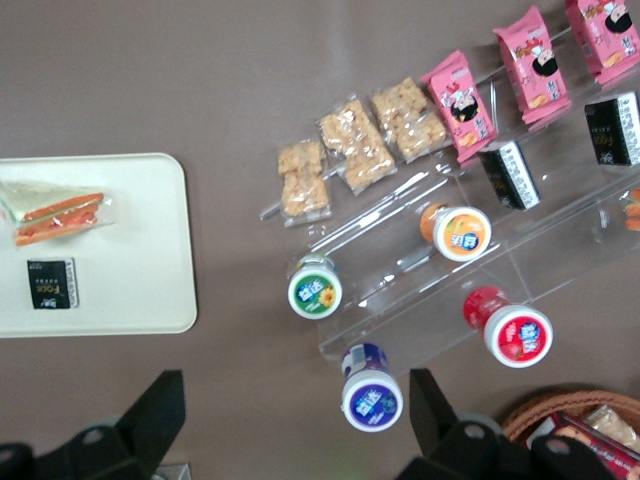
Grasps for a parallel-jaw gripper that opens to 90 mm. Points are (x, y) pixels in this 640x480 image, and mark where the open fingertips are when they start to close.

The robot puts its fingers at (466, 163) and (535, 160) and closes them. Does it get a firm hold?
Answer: Yes

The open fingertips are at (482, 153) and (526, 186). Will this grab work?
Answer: No

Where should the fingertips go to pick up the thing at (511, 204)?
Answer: [[477, 179], [531, 161]]

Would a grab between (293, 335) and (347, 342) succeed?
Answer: No

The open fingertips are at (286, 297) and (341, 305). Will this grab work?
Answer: Yes

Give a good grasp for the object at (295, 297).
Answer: [[282, 281], [349, 290]]

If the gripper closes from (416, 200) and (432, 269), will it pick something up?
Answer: No

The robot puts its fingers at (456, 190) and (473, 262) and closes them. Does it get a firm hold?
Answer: Yes

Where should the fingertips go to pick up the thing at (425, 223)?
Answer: [[439, 262], [470, 197]]

